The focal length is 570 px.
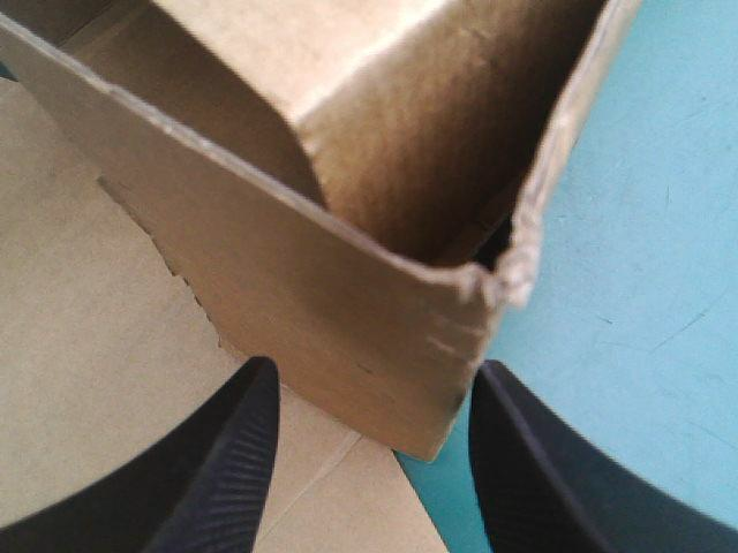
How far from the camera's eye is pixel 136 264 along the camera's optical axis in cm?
27.3

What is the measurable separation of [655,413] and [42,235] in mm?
289

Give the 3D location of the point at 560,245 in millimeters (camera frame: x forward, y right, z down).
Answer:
(251, 85, -2)

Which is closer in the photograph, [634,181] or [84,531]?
[84,531]

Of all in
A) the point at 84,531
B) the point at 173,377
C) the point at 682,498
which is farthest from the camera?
the point at 173,377

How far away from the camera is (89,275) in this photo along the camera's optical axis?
27.5 cm

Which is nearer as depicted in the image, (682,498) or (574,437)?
(574,437)

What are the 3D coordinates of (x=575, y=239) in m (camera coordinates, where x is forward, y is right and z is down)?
(0.251, 0.092, -0.005)

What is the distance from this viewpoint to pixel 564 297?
24.4 centimetres

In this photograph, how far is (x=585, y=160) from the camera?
0.262 meters

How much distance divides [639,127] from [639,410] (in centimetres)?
12.8

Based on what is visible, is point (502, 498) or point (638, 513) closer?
point (638, 513)

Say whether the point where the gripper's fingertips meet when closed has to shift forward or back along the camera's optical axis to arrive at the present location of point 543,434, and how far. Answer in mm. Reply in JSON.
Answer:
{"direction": "back", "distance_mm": 34}

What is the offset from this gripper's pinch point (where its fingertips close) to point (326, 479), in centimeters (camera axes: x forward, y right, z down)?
(10.8, -1.8, 6.1)

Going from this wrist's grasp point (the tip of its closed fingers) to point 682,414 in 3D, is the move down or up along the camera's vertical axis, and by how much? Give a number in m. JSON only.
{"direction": "down", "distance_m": 0.032}

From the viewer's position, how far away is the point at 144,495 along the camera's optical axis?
70 millimetres

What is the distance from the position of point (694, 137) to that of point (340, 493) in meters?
0.219

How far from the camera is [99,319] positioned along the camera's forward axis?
266 millimetres

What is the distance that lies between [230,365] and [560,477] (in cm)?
19.6

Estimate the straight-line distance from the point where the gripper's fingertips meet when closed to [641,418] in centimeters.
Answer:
15.1

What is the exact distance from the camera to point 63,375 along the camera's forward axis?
10.22 inches

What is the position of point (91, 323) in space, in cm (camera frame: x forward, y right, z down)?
(26.6, -12.8, 3.4)

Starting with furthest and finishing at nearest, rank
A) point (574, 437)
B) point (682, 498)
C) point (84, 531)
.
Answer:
point (682, 498) > point (574, 437) > point (84, 531)

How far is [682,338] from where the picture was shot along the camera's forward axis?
0.763ft

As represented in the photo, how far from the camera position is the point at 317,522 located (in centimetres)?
22.6

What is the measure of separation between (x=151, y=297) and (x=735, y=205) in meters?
0.263

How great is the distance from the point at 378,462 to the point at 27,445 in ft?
0.507
